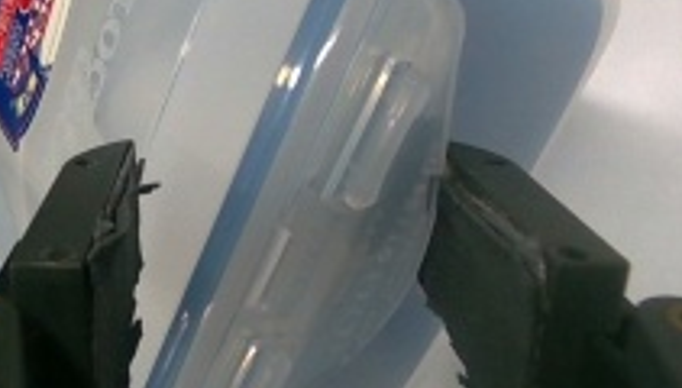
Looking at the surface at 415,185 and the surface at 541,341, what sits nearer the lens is the surface at 541,341.
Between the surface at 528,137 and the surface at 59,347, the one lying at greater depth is the surface at 528,137.
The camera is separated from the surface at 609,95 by 16.5 cm.
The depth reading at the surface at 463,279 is 8.7 cm.
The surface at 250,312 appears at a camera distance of 8.8 cm.
